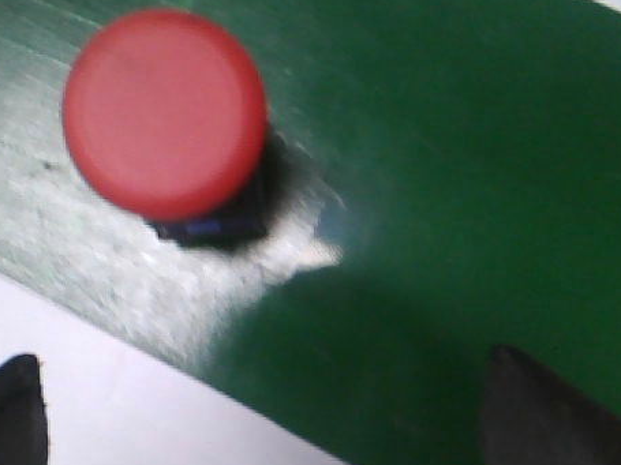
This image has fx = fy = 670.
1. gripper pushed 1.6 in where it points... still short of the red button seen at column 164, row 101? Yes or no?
no
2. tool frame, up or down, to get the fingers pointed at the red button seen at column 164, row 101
up
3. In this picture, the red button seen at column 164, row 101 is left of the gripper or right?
left
